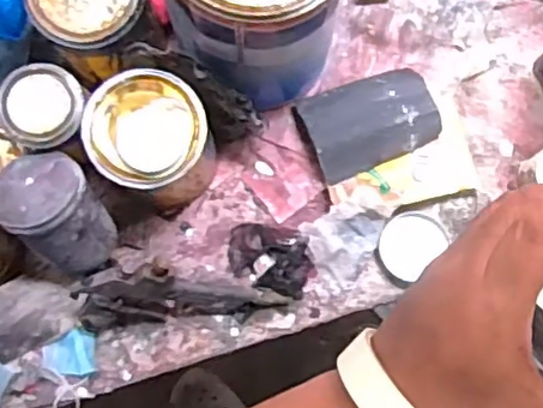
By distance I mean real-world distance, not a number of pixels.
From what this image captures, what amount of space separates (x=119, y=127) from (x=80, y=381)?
0.869 feet

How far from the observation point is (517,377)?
27.7 cm

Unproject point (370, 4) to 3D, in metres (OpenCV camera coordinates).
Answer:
(0.114, -0.225, 0.804)

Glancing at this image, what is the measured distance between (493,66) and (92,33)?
43.3 centimetres

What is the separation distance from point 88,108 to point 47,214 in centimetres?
9.9

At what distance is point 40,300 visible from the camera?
73.1 centimetres

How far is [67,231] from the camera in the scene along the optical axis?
64.2cm

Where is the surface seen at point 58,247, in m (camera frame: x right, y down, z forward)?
(-0.188, 0.040, 0.656)

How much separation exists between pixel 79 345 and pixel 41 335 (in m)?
0.037

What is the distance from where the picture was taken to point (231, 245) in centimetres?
75.9

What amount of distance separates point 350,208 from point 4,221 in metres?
0.317

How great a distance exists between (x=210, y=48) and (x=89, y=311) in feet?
0.917

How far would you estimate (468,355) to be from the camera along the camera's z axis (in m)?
0.278

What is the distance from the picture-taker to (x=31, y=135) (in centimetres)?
64.0

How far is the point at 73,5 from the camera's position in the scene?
0.671 m

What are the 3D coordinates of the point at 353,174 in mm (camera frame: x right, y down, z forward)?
(89, -31, 759)

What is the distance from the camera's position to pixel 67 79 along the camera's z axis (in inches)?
25.31

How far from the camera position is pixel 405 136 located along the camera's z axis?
753 millimetres
